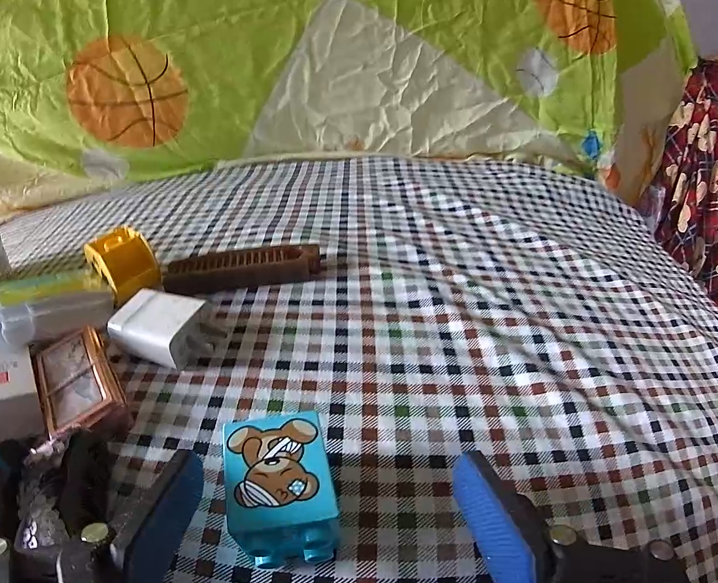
(1) how much further back is the spot at pixel 19,251 compared to the spot at pixel 129,411
Solution: Compared with the spot at pixel 129,411, the spot at pixel 19,251 is farther from the lens by 17.1 cm.
(2) how much further back is the spot at pixel 102,437 compared to the blue block at 280,484
Solution: Compared with the blue block at 280,484, the spot at pixel 102,437 is farther from the lens by 3.4 cm.
(3) how much further back is the spot at pixel 574,225 compared to the spot at pixel 462,440
Solution: Compared with the spot at pixel 462,440, the spot at pixel 574,225 is farther from the lens by 19.5 cm.
(4) How far into the scene is the spot at pixel 240,390, counting from the camera?
Solution: The z-distance from the camera to the spot at pixel 240,390 is 16.3 cm.
(5) Could you check if the spot at pixel 0,332 is closer to the camera than 30 cm? Yes or no?
Solution: Yes
